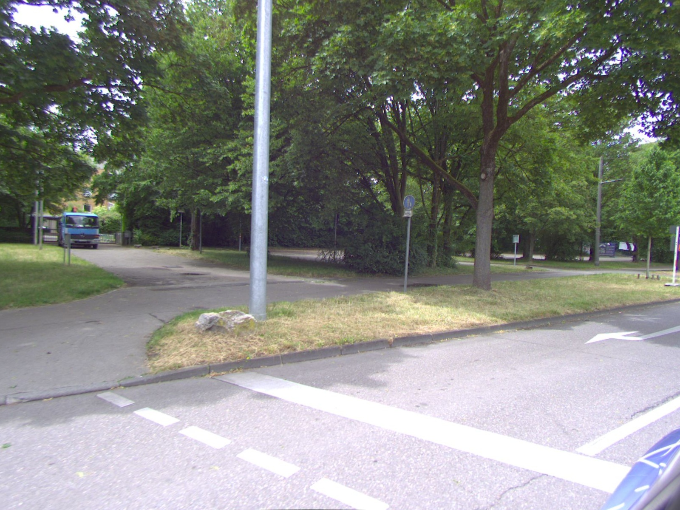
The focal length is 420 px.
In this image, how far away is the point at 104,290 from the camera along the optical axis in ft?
33.7

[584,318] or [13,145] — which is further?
[13,145]

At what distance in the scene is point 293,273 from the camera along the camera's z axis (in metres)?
17.3

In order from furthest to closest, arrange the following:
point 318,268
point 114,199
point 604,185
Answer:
point 114,199 > point 604,185 > point 318,268

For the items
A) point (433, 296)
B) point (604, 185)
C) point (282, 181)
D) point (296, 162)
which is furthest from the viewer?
point (604, 185)

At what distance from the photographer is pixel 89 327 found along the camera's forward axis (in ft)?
21.2

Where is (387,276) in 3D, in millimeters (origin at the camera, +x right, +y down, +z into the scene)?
(1995, 884, 17923)

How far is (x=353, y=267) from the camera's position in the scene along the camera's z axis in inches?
769

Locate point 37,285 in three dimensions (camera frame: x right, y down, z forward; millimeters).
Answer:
(-7443, 728, 9940)

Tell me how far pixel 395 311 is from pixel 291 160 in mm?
7201

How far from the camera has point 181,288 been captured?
11221 millimetres

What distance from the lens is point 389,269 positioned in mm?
18993

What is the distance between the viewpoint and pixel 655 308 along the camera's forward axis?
1248 cm

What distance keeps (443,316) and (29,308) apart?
7.97m

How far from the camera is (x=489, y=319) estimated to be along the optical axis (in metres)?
8.68

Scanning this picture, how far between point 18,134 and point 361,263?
527 inches

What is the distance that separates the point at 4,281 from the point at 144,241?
87.1 feet

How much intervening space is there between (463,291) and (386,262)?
6665 millimetres

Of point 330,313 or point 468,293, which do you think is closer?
point 330,313

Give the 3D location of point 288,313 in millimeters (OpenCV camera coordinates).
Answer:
(-972, 1051, 7939)

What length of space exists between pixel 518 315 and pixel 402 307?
8.10 feet

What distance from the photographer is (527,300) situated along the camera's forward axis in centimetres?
1175

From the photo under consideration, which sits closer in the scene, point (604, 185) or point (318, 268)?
point (318, 268)
